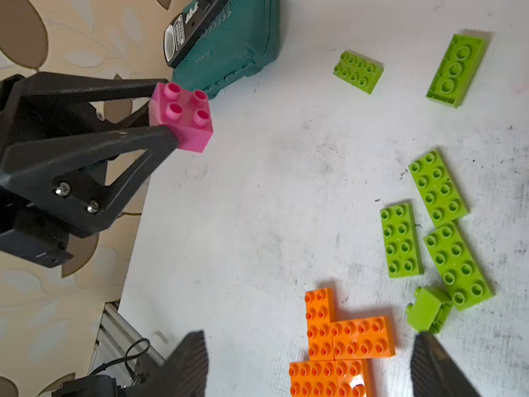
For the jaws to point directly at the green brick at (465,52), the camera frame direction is up.
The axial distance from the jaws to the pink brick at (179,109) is 149 mm.
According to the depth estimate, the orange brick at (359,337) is 327 mm from the camera.
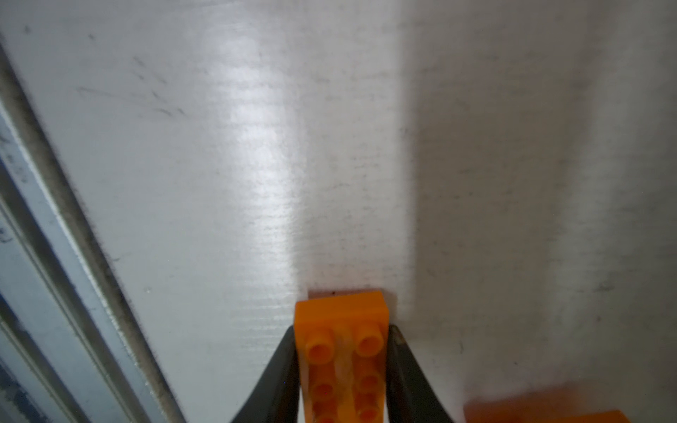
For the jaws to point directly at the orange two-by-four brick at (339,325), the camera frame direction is up.
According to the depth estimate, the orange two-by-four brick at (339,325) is 80 mm from the camera.
